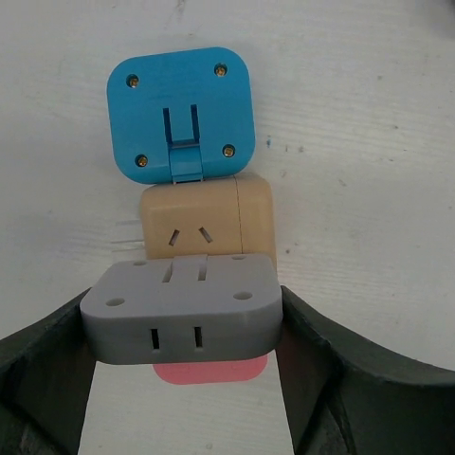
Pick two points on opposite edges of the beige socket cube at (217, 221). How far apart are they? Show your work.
Actual size ≈ 5.6 cm
Edges: (142, 221), (273, 221)
Size in pixels = 273 − 142 = 131 px
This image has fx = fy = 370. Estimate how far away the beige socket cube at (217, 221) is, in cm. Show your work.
Depth = focal length × actual size ÷ size in pixels = 370 × 5.6 ÷ 131 = 15.8 cm
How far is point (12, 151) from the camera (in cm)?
20.9
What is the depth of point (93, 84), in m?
0.20
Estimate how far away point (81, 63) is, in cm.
19.8
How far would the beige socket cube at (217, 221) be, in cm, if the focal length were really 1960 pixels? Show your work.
Depth = focal length × actual size ÷ size in pixels = 1960 × 5.6 ÷ 131 = 83.8 cm
